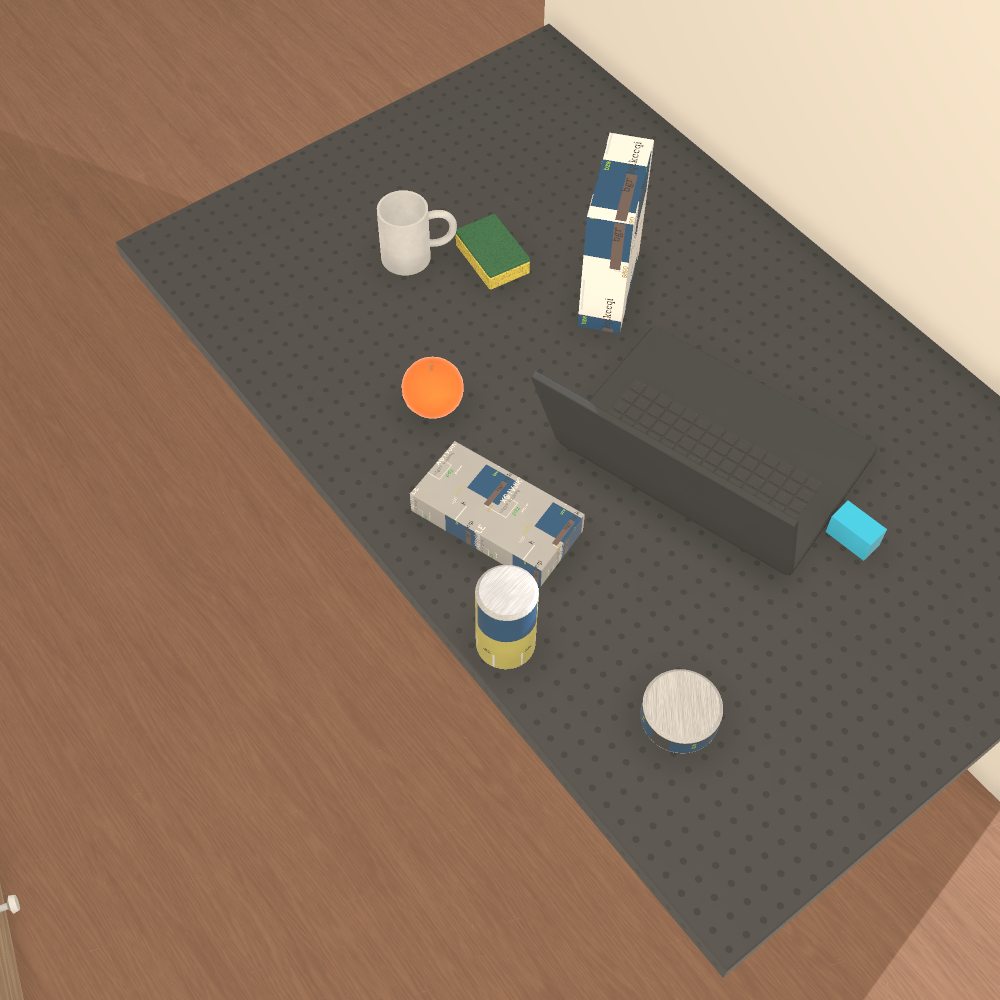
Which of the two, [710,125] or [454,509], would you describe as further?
[710,125]

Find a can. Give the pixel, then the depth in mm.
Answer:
(506, 616), 1391 mm

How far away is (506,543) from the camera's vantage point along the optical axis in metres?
1.535

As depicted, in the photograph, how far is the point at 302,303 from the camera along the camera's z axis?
1775 millimetres

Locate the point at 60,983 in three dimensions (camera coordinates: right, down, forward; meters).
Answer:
(-0.659, 0.725, 2.040)

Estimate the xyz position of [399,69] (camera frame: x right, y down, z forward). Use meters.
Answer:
(-0.233, -0.999, 3.157)

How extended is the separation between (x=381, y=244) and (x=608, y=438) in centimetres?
47.6

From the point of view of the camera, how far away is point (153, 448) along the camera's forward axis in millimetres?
2571

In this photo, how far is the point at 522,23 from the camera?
324.9cm

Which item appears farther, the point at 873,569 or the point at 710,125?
the point at 710,125

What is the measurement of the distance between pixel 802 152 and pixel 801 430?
382mm

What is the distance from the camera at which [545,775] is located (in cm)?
222.4

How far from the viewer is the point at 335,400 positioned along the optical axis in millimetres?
1690

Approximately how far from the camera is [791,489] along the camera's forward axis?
1.608 meters

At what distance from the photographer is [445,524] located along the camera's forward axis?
1.575 metres

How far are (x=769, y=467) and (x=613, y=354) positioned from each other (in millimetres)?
254

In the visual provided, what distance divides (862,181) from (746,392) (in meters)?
0.303
